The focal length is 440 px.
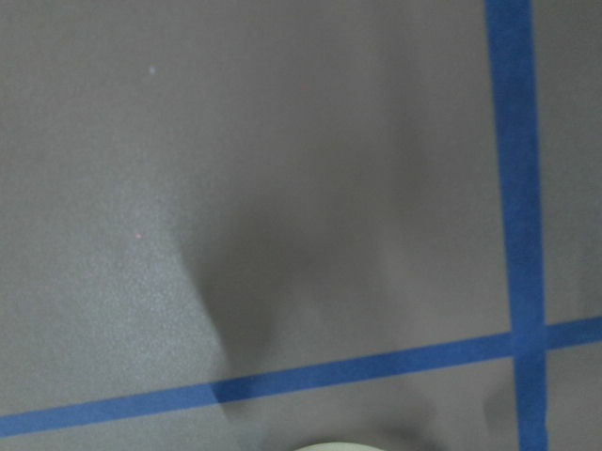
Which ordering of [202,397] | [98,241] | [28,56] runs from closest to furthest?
[28,56], [98,241], [202,397]

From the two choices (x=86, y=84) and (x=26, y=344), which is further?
(x=26, y=344)

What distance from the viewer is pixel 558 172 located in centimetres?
11.4

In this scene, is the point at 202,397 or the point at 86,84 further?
the point at 202,397

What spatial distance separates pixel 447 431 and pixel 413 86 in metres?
0.12

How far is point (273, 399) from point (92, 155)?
0.10 metres

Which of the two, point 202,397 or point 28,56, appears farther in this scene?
point 202,397

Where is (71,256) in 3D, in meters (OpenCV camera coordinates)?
(-0.069, 0.009, 0.131)

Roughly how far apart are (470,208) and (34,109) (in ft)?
0.39

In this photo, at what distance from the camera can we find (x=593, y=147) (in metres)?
0.11

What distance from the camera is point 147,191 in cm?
12.1

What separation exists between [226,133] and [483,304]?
0.09 meters

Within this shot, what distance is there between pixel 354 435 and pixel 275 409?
0.03 m

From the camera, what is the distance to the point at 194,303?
137mm

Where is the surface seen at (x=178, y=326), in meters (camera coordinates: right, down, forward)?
(-0.040, 0.032, 0.141)

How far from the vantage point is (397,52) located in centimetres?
10.3

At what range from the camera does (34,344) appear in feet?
0.48

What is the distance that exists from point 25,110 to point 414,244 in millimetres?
110

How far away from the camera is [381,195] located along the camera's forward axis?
119 millimetres

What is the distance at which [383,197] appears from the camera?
0.12 m

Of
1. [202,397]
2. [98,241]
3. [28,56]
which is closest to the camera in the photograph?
[28,56]

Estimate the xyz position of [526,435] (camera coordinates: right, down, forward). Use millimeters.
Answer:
(81, 75, 156)

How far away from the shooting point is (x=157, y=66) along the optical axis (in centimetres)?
10.6
